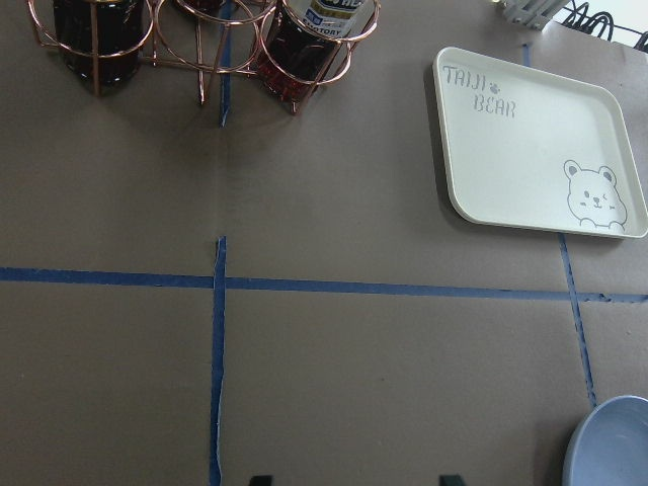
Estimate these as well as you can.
### How far is the point at (263, 186) from me, looking through this camera? No need to be exact.
About 17 inches

### Please tell me the depth of the point at (511, 177) as seen from the camera. No need to be exact.
About 22 inches

### Of the point at (34, 159) and the point at (361, 67), is the latter farther from the camera?
Yes

### Please estimate how far the point at (509, 225) lies from the point at (589, 48). No need to be exact.
About 14 inches

